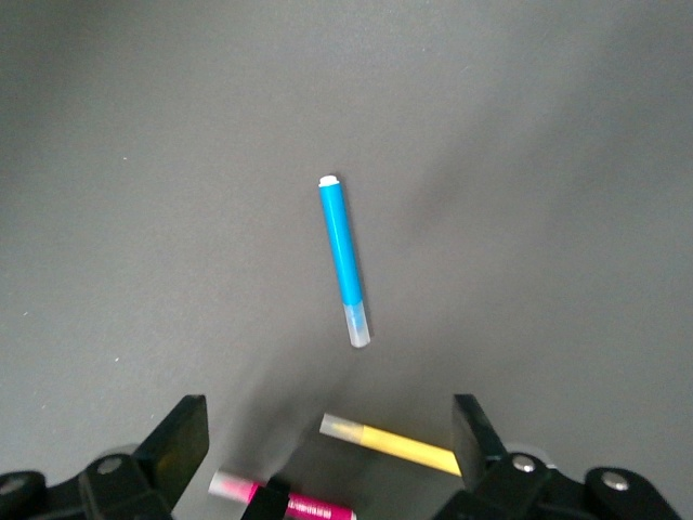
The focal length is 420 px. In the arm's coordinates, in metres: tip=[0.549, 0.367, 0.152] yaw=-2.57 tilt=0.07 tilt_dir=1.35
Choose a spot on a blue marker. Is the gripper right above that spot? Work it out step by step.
Blue marker: pixel (330, 190)
Going straight down, the gripper lands at: (343, 304)
Error right in the image ≈ -0.008 m
Error up in the image ≈ 0.087 m
Image right, in the arm's axes = (cos(yaw), sin(yaw)) = (cos(-2.57), sin(-2.57)) = (-0.841, -0.541)
Image up, in the arm's axes = (-sin(yaw), cos(yaw)) = (0.541, -0.841)
Move = error right · image right + error up · image up = -0.008 · (-0.841, -0.541) + 0.087 · (0.541, -0.841) = (0.054, -0.069) m
New position = tip + move = (0.549, 0.367) + (0.054, -0.069) = (0.603, 0.298) m
Distance to move = √(0.054² + (-0.069)²) = 0.088 m
Lined up (within 0.02 m)? 0.088 ≥ 0.02, so no
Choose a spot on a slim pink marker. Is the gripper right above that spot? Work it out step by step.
Slim pink marker: pixel (239, 493)
Going straight down, the gripper lands at: (343, 304)
Error right in the image ≈ -0.092 m
Error up in the image ≈ -0.170 m
Image right, in the arm's axes = (cos(yaw), sin(yaw)) = (cos(-2.57), sin(-2.57)) = (-0.841, -0.541)
Image up, in the arm's axes = (-sin(yaw), cos(yaw)) = (0.541, -0.841)
Move = error right · image right + error up · image up = -0.092 · (-0.841, -0.541) + (-0.170) · (0.541, -0.841) = (-0.015, 0.193) m
New position = tip + move = (0.549, 0.367) + (-0.015, 0.193) = (0.534, 0.560) m
Distance to move = √((-0.015)² + 0.193²) = 0.194 m
Lined up (within 0.02 m)? 0.194 ≥ 0.02, so no
